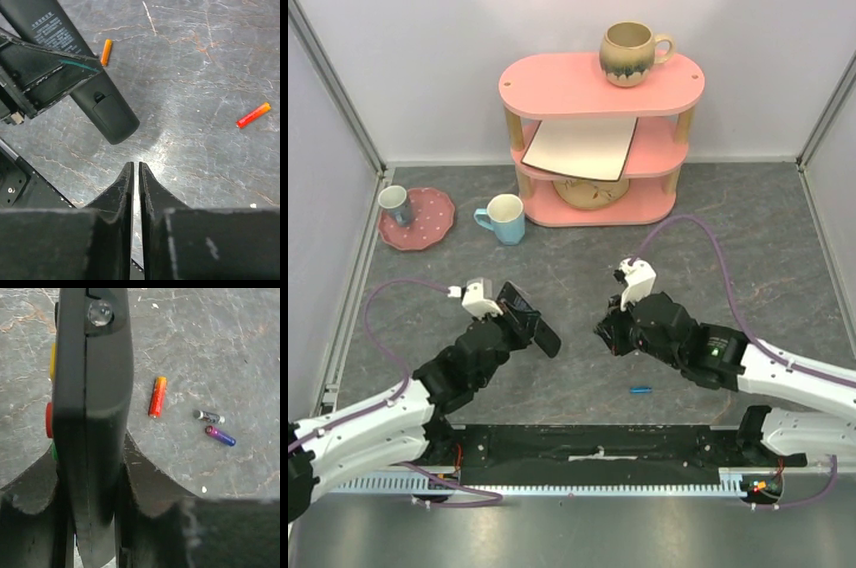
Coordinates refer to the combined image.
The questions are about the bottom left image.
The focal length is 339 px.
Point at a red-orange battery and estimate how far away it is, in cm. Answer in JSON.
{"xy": [157, 396], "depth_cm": 32.9}
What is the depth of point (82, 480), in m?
0.07
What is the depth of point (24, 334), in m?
0.27
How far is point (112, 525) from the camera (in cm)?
10.5
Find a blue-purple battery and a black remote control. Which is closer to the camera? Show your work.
Blue-purple battery: at (220, 435), depth ~ 37.2 cm
Black remote control: at (88, 366), depth ~ 5.7 cm
Depths: 5.7 < 37.2
Answer: black remote control
